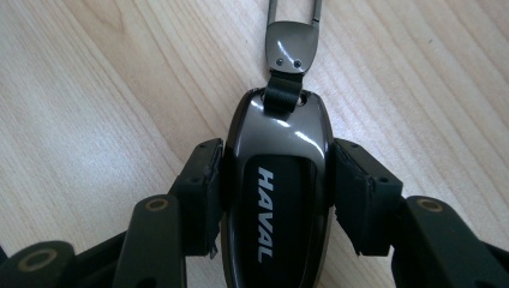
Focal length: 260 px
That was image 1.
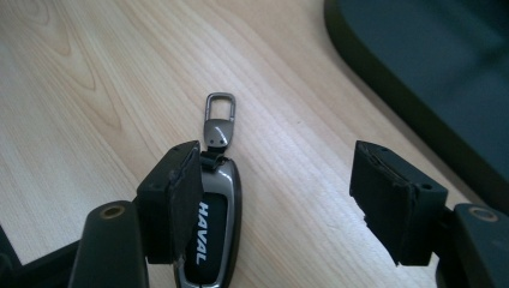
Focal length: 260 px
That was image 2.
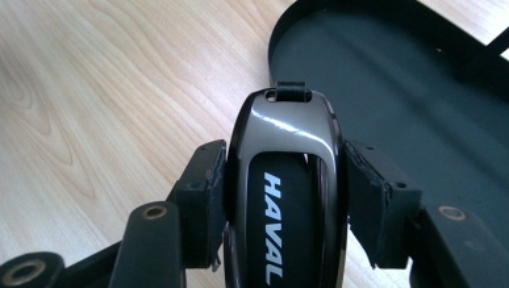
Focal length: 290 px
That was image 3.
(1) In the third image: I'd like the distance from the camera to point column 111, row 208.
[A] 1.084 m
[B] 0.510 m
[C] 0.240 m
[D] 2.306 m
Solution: C
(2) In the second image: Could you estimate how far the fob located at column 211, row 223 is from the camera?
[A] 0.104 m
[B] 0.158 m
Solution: B
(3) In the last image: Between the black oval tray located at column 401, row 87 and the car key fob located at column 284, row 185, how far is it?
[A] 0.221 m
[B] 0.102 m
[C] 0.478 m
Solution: A
